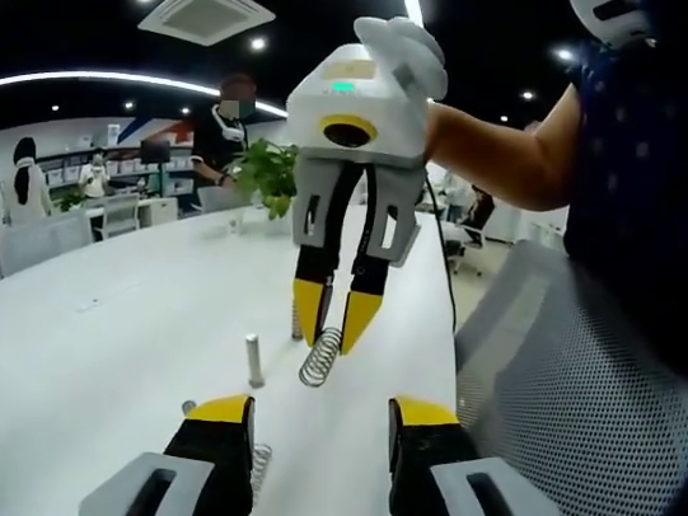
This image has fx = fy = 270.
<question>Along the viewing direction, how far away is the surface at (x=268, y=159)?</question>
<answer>78.3 centimetres.</answer>
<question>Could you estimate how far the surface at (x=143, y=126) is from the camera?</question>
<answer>341.1 centimetres.</answer>
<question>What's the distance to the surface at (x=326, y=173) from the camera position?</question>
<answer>16.7 centimetres.</answer>
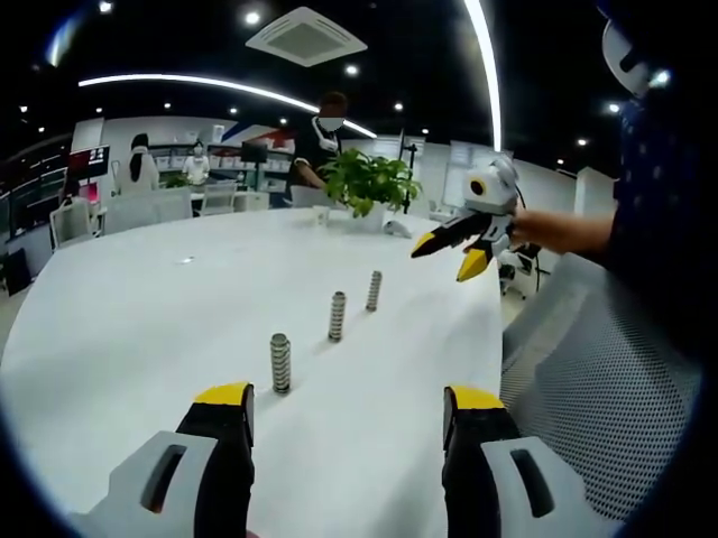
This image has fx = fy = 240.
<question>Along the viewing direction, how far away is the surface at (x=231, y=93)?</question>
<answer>307.7 centimetres.</answer>
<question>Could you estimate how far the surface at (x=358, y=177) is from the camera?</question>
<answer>80.9 centimetres.</answer>
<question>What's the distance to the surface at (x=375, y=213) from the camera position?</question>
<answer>90.7 centimetres.</answer>
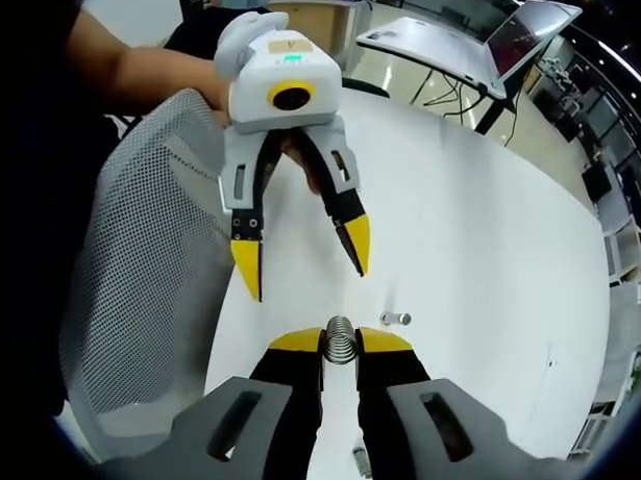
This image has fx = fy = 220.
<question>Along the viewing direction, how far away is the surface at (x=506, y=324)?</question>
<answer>23.0 centimetres.</answer>
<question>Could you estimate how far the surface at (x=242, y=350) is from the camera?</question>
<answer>22.3 centimetres.</answer>
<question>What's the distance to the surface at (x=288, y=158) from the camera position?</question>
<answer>31.7 centimetres.</answer>
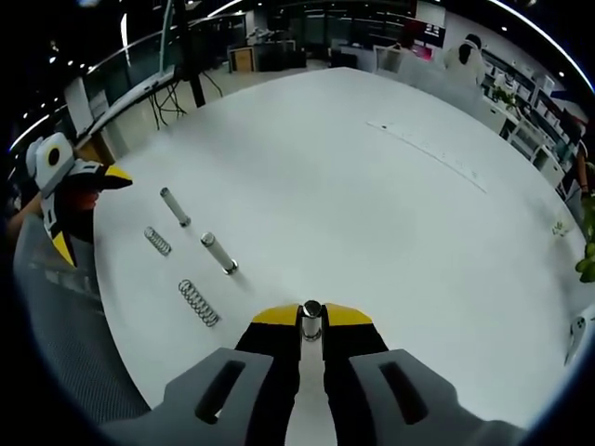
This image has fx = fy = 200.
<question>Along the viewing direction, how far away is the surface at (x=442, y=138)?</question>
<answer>36.9 centimetres.</answer>
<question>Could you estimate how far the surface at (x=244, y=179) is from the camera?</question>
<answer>26.5 centimetres.</answer>
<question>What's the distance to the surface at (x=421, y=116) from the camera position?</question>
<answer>44.5 centimetres.</answer>
